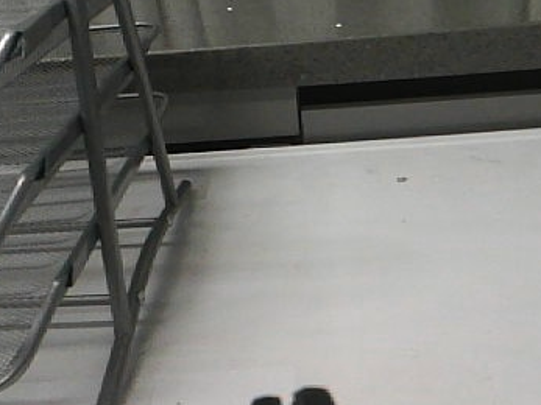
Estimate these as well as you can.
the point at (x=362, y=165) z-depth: 0.641 meters
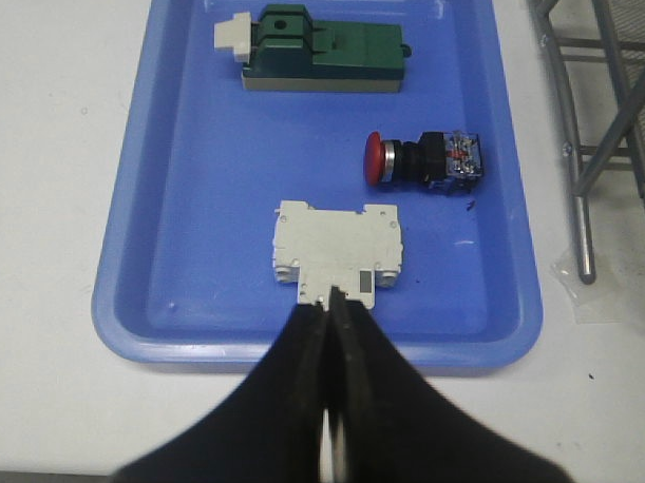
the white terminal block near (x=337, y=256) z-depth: 0.308 meters
